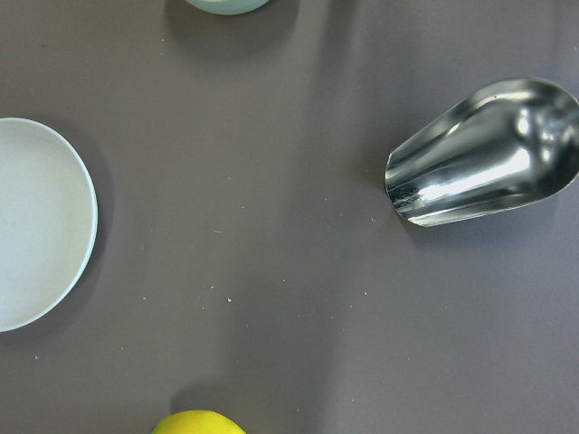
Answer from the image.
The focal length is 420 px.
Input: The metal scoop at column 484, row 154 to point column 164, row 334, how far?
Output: Roughly 30.8 cm
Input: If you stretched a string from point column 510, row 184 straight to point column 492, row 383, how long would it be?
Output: Roughly 15.5 cm
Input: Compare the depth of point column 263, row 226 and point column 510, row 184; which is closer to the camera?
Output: Point column 510, row 184
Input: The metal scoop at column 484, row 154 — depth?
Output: Roughly 32.6 cm
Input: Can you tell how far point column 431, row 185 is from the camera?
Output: Roughly 33.6 cm
